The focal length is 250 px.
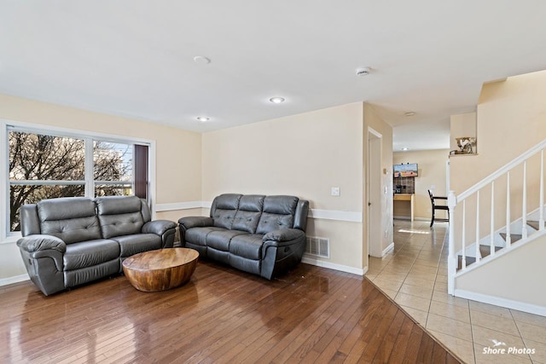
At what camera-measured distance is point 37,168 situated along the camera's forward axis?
3.51 m

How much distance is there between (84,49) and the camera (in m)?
2.09

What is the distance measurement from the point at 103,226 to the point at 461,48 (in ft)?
15.6

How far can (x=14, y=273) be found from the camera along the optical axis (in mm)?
3201

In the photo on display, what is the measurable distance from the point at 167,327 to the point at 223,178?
3270 millimetres

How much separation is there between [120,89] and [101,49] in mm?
950

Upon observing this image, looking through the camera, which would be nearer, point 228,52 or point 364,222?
point 228,52

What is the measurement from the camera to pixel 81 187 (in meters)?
3.91

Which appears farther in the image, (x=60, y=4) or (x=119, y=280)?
(x=119, y=280)

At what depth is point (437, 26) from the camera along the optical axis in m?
1.77

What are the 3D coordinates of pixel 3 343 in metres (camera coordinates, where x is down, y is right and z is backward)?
(1.28, -2.14, -1.96)

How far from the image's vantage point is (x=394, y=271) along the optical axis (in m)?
3.55

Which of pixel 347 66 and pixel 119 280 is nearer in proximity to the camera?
pixel 347 66

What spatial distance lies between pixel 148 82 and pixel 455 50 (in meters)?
3.03

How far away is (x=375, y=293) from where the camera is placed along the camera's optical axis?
2850 mm

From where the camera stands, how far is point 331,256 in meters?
3.70

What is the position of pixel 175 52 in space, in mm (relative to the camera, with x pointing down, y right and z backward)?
(-1126, -848, -2139)

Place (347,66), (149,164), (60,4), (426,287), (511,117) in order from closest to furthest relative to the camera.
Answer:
(60,4) → (347,66) → (426,287) → (511,117) → (149,164)

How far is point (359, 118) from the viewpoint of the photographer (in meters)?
3.43

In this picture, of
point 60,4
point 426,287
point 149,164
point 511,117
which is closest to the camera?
point 60,4

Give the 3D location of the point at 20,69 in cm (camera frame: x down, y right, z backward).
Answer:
(-112, -252, -246)

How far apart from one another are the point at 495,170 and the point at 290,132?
313 centimetres

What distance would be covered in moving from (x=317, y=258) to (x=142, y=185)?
3.41m
